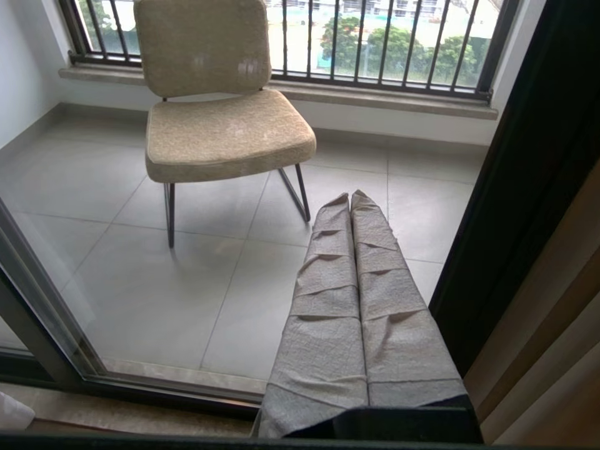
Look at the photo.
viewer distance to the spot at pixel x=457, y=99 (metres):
1.84
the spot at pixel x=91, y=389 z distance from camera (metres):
1.15
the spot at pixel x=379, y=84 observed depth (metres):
1.91
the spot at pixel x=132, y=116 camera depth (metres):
2.16
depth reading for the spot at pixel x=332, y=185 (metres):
1.80
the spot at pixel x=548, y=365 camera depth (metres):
0.55
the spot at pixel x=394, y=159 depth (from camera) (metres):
1.93
